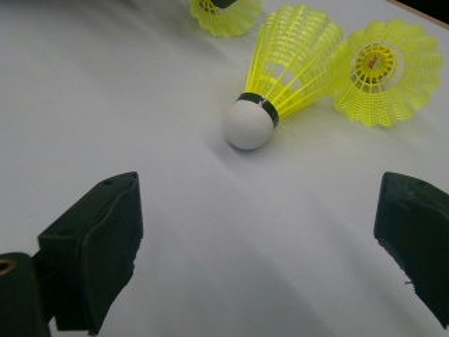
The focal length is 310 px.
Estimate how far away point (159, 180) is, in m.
0.15
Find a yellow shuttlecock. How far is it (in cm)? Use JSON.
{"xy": [291, 75], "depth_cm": 16.7}
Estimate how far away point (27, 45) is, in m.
0.21
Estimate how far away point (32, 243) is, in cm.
11.9
